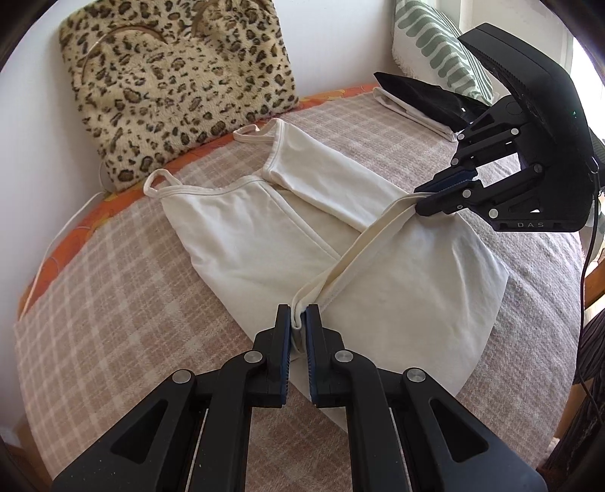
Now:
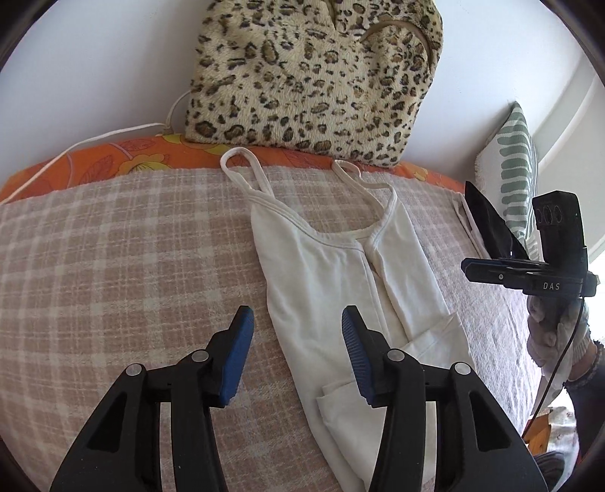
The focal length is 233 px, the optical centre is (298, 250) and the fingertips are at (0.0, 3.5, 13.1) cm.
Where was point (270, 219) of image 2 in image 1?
[173, 201]
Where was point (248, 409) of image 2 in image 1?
[201, 351]
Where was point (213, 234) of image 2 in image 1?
[149, 238]
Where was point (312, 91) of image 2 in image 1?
[180, 96]
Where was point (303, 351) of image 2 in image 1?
[225, 280]
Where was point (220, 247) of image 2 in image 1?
[155, 243]
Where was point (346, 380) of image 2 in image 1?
[275, 291]
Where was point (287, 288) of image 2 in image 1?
[198, 240]
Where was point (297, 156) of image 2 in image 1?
[204, 149]
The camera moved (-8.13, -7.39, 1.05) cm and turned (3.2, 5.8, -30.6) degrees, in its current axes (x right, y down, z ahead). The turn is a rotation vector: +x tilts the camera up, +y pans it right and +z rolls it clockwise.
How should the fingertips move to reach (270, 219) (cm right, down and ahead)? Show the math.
Same point in image 1: (173, 201)
Lens distortion: too large to triangulate
Estimated depth ≈ 18.4 cm
Right of the camera = (x - centre x) · depth / focal length = (270 - 298) · 18.4 / 233 = -2.2 cm
Down from the camera = (y - centre y) · depth / focal length = (219 - 250) · 18.4 / 233 = -2.4 cm
From the fingertips = (right, down, depth) - fingertips = (-2.2, -2.4, 18.4) - (0.0, 3.5, 13.1) = (-2.2, -5.9, 5.3) cm
Between the fingers? no
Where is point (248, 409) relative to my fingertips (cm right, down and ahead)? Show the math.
Same point in image 1: (201, 351)
Lens distortion: too large to triangulate
Estimated depth ≈ 12.4 cm
Right of the camera ≈ -3.2 cm
Down from the camera ≈ 10.3 cm
From the fingertips = (right, down, depth) - fingertips = (-3.2, 10.3, 12.4) - (0.0, 3.5, 13.1) = (-3.2, 6.8, -0.7) cm
Between the fingers? no
